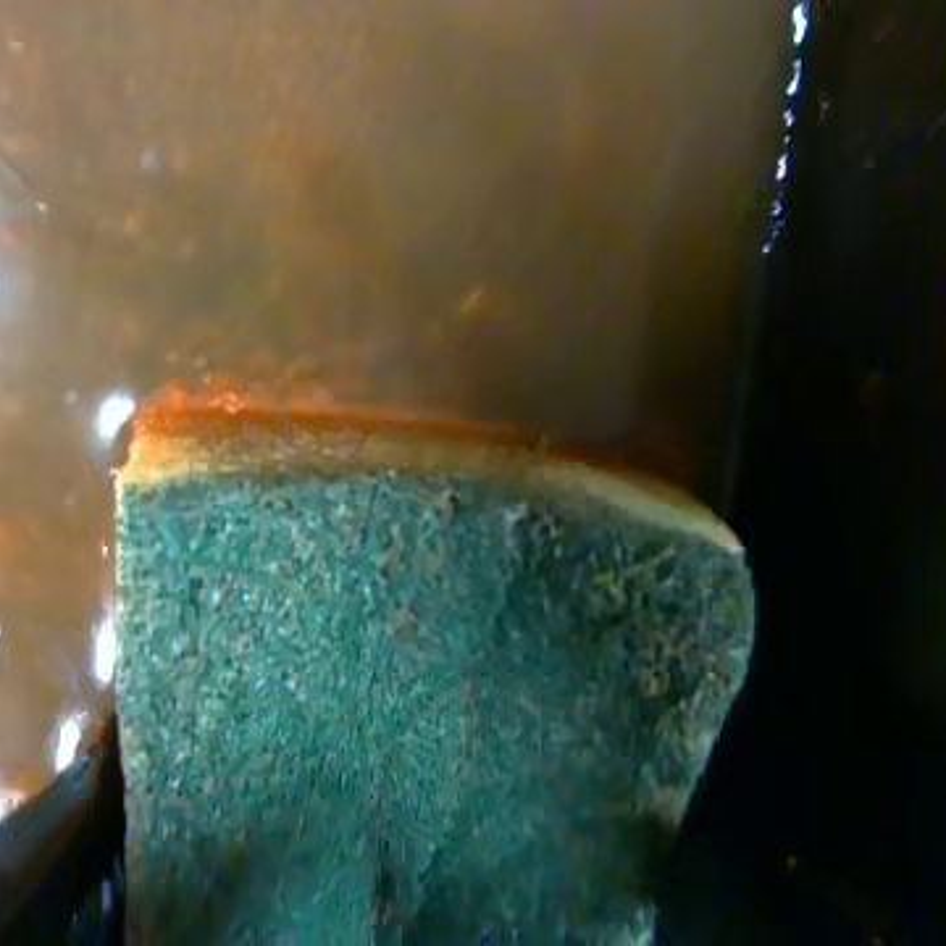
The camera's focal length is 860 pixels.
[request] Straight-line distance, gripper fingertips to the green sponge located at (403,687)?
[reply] About 0.027 m straight-line.
